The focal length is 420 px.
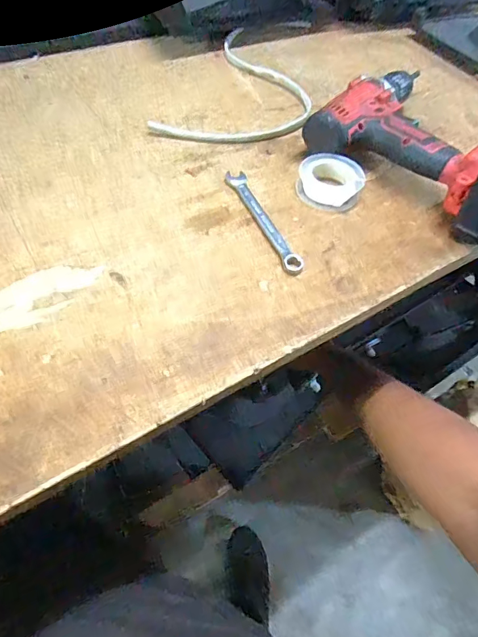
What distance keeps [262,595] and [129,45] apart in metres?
1.010

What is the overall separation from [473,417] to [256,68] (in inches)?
30.29

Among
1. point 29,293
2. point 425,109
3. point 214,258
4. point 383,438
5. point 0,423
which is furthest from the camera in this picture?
point 425,109

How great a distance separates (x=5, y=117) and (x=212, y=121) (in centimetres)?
21.4

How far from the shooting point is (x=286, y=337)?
29.6 centimetres

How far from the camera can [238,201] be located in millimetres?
382

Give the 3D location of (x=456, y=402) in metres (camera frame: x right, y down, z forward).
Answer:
(0.485, 0.187, 0.929)

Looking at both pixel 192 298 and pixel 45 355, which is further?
pixel 192 298

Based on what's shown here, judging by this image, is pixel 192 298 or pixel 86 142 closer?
pixel 192 298

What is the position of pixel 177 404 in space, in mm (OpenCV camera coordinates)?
(-38, 54, 261)

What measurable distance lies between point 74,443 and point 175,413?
6.0cm

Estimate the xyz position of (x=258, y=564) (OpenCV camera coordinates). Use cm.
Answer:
(4.1, 53.2, 89.9)

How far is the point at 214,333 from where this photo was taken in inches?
11.51

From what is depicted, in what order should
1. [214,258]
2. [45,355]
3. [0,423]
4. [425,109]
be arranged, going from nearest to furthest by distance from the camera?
1. [0,423]
2. [45,355]
3. [214,258]
4. [425,109]

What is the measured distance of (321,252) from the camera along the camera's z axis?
1.146 ft

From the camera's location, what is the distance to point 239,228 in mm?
361

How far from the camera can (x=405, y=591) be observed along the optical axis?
0.941 m

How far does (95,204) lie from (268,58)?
369mm

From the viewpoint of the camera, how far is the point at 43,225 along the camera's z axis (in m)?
0.347

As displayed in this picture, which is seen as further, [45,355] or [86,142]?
[86,142]

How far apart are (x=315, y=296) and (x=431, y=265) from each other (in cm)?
10.9

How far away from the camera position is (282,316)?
12.04 inches

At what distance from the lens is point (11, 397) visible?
25.5cm
